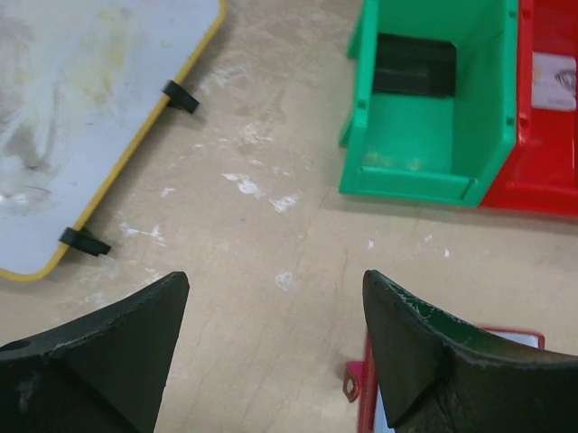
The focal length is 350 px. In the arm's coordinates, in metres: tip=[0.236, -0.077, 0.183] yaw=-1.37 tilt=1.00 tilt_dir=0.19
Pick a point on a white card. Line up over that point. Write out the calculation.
White card: pixel (554, 71)
Where the gripper would land: (277, 279)
Error right in the picture ≈ 0.273 m
Error up in the picture ≈ 0.204 m
Picture right, in the arm's axes = (cos(yaw), sin(yaw)) = (cos(-1.37), sin(-1.37)) = (0.199, -0.980)
Picture up, in the arm's axes = (-sin(yaw), cos(yaw)) = (0.980, 0.199)
Move = error right × picture right + error up × picture up = 0.273 × (0.199, -0.980) + 0.204 × (0.980, 0.199) = (0.254, -0.227) m
New position = tip + move = (0.236, -0.077) + (0.254, -0.227) = (0.490, -0.304) m
Length of the move = √(0.254² + (-0.227)²) = 0.341 m
Lined up already (within 0.02 m)? 0.341 ≥ 0.02, so no
